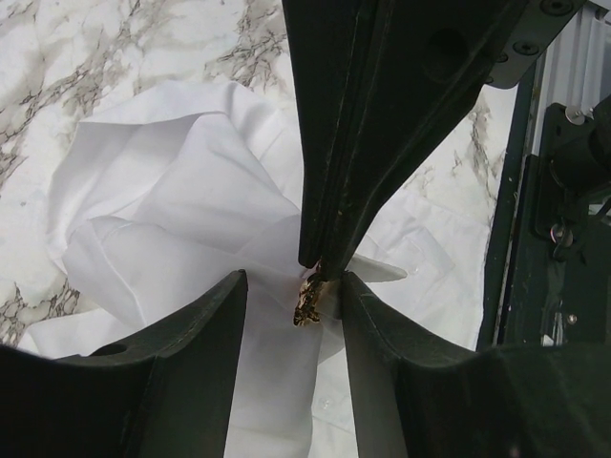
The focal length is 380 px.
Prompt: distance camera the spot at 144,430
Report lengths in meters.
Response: Estimated at 0.062 meters.

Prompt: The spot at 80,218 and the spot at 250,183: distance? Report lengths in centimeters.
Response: Roughly 16.7 centimeters in a straight line.

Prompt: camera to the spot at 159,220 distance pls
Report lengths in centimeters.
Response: Roughly 28.6 centimeters from the viewpoint.

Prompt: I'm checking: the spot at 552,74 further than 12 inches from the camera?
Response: Yep.

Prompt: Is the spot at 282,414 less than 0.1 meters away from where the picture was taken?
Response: Nope.

